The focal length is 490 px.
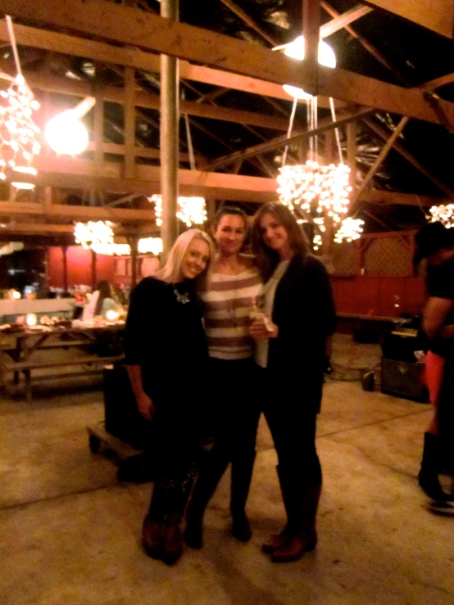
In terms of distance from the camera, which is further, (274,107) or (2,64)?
(274,107)

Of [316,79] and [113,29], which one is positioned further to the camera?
[316,79]

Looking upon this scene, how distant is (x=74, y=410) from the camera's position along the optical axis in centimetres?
532

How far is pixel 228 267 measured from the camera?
99.0 inches

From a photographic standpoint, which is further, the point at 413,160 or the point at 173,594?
the point at 413,160

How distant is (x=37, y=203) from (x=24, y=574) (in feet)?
29.7

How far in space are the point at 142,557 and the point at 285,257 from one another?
167 cm

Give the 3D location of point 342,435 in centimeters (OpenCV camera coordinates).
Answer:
(104, 119, 444)

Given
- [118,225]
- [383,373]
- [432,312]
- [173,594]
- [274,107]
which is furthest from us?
[118,225]

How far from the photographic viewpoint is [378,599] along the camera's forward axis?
2.15 m

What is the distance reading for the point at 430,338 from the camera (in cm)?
275

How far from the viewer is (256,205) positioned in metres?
12.6

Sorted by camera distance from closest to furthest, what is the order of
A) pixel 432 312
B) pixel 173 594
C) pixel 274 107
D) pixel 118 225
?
pixel 173 594, pixel 432 312, pixel 274 107, pixel 118 225

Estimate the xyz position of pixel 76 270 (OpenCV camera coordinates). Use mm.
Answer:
(-5764, -1225, 18906)

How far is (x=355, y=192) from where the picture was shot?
7.13 metres

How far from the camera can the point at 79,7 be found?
2395 mm

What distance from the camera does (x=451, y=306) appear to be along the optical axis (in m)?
2.61

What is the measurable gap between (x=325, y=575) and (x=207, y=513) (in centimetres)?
86

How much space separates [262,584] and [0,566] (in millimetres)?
1275

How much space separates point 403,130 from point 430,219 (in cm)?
235

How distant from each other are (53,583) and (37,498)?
0.99 m

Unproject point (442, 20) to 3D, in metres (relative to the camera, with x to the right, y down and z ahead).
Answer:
(1.49, -1.95, 3.42)

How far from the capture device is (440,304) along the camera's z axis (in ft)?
8.61
